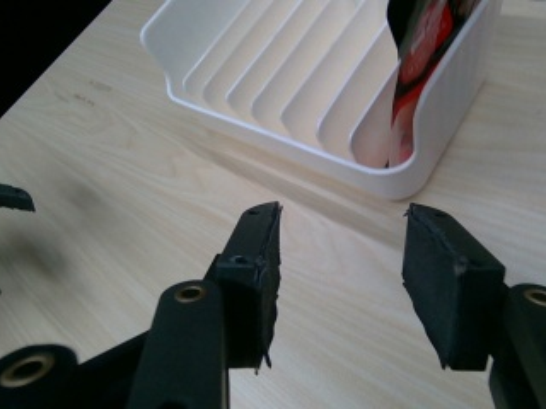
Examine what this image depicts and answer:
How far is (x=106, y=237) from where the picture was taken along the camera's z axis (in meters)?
0.341

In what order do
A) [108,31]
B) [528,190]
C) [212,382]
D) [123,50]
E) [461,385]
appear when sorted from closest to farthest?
[212,382], [461,385], [528,190], [123,50], [108,31]

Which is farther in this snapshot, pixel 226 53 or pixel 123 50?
pixel 123 50

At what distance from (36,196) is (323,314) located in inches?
13.65

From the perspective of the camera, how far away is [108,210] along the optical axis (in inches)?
14.06

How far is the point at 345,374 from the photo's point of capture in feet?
0.679

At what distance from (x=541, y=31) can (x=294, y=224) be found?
228 mm

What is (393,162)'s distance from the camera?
0.656 feet

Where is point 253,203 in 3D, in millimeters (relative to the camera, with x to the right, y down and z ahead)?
(-14, -1, 289)

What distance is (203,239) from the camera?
294 mm

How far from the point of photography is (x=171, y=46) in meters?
0.303

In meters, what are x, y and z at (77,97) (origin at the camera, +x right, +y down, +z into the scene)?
(-0.239, -0.132, 0.477)

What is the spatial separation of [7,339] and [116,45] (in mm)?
365

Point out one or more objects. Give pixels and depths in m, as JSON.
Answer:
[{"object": "packet", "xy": [422, 51], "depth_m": 0.150}, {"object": "rack", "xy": [304, 87], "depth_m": 0.237}]

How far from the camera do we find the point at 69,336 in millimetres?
307

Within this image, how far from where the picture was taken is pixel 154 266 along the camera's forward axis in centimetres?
30.2

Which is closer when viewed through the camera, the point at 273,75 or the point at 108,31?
the point at 273,75

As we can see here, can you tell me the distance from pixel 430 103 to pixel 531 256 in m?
0.106
